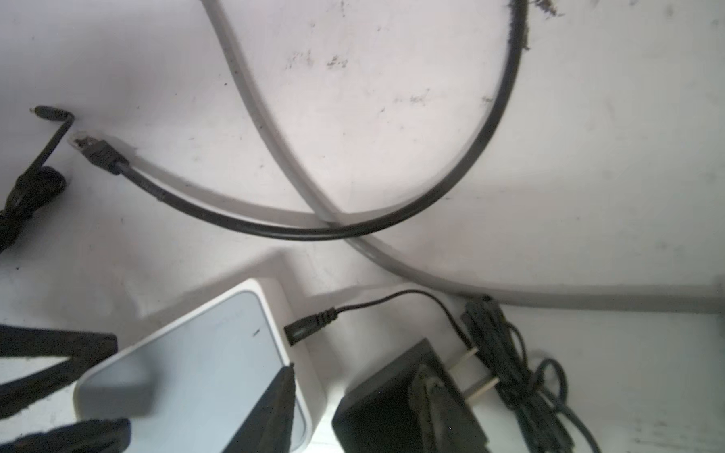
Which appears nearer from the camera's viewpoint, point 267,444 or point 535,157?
point 267,444

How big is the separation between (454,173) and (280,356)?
112 mm

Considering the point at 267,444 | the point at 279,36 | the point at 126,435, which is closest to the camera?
the point at 267,444

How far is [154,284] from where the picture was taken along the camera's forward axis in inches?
5.91

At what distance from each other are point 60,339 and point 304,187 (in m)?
0.12

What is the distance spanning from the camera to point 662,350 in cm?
11.7

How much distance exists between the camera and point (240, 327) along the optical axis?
117 millimetres

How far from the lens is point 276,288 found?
0.13 metres

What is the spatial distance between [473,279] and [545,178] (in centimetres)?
5.7

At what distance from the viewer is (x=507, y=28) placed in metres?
0.15

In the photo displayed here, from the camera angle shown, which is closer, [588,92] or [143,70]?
[588,92]

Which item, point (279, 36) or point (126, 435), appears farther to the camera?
point (279, 36)

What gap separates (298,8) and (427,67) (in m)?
0.09

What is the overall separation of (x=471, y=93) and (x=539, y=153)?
4.4cm

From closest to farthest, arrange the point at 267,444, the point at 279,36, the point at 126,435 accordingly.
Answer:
the point at 267,444 → the point at 126,435 → the point at 279,36

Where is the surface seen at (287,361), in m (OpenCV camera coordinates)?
(-0.032, 0.053, 0.113)

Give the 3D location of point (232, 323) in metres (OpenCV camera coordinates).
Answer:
(-0.057, 0.039, 0.118)

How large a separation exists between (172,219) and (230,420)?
10.5 cm

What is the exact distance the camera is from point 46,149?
0.16m

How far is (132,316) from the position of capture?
14.9 centimetres

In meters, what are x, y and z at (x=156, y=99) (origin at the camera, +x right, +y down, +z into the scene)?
(-0.131, -0.075, 0.168)

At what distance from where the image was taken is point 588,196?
12.9 centimetres

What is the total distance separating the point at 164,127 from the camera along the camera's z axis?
164mm
